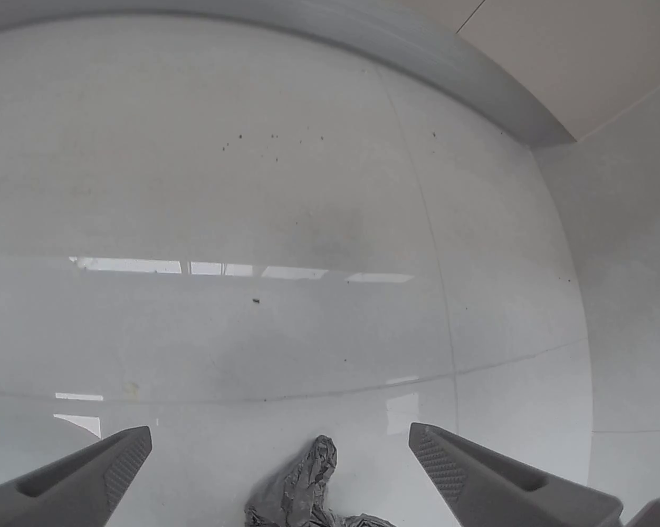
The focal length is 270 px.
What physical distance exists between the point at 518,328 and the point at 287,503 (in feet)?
1.126

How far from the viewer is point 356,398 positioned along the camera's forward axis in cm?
19.1

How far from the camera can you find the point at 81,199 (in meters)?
0.149

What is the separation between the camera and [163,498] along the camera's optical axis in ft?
0.352

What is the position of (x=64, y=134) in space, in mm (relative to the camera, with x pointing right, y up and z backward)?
(-223, 123, -158)

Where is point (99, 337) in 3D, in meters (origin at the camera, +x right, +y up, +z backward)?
(-0.141, -0.043, -0.126)

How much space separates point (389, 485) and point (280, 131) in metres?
0.330

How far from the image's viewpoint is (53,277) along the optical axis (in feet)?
0.402

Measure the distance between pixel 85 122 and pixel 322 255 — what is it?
247 millimetres

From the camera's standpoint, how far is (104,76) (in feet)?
0.644

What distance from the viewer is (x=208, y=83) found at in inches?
9.72

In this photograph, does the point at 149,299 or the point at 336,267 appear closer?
the point at 149,299

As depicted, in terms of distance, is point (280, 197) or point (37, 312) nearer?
point (37, 312)

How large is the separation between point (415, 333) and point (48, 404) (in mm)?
284

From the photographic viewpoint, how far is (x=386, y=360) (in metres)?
0.214

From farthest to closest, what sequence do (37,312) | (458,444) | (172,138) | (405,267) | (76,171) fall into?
(405,267) → (172,138) → (76,171) → (37,312) → (458,444)

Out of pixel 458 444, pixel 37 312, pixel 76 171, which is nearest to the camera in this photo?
pixel 458 444

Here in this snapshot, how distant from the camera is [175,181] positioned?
0.189 meters

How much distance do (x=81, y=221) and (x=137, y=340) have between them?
99mm

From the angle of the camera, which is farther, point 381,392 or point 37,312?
point 381,392

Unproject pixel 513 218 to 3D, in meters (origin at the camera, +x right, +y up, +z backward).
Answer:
(0.306, 0.079, -0.423)

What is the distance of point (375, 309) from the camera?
22.7 centimetres

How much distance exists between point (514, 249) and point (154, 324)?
46.1 centimetres
